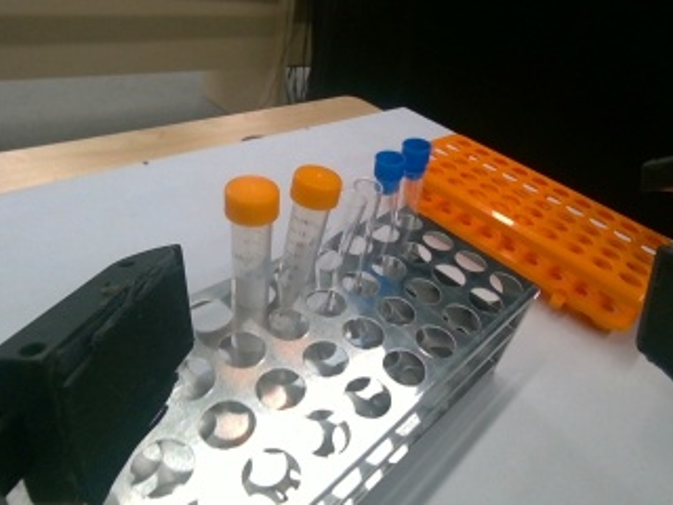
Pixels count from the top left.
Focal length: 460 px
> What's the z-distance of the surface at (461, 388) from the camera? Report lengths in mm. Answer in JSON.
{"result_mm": 245}
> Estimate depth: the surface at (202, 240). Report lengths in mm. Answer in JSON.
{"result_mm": 350}
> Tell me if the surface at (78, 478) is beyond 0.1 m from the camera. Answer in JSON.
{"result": false}
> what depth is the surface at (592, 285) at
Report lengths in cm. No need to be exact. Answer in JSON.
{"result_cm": 32}
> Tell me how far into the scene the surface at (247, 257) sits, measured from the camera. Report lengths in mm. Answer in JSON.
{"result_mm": 188}
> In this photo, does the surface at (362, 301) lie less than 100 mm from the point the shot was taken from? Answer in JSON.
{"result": false}
